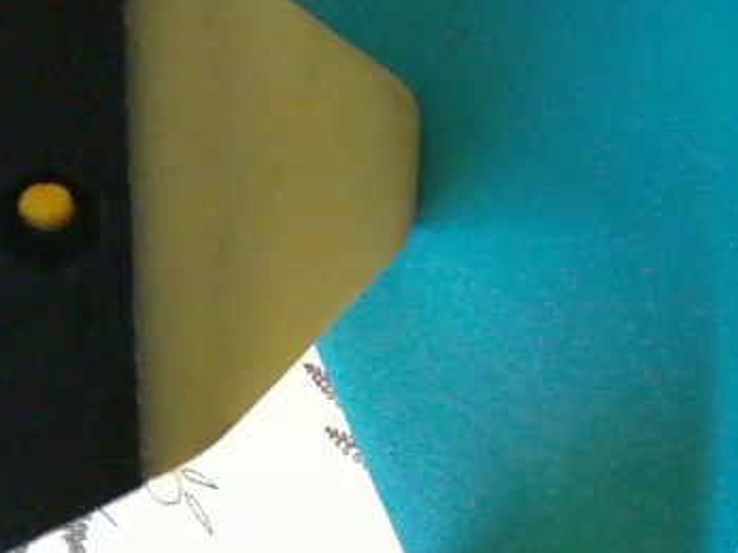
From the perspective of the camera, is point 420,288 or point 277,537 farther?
point 277,537

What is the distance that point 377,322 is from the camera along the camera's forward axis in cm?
8.9

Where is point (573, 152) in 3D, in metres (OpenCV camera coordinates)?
(0.018, -0.011, 0.072)

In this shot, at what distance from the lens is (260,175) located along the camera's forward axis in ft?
0.19

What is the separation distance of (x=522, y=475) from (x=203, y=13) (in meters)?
0.05

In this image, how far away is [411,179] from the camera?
80 mm

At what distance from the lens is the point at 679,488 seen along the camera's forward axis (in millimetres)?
72

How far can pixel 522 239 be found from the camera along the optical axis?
0.252ft

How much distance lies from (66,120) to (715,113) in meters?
0.05

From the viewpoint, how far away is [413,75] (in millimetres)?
81

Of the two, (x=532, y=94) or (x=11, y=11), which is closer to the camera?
(x=11, y=11)

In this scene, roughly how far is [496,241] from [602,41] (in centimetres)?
2.0

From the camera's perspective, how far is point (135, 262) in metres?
0.05

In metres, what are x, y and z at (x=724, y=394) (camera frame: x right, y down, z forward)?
(0.030, 0.010, 0.068)

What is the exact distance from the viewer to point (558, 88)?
2.84 inches

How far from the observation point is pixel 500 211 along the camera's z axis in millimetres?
78

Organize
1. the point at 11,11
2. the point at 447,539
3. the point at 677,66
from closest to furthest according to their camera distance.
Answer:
the point at 11,11 → the point at 677,66 → the point at 447,539

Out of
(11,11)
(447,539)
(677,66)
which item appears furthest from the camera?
(447,539)

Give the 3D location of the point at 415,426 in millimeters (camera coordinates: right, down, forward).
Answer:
(5, 16, 88)

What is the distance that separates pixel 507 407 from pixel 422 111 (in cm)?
3.0
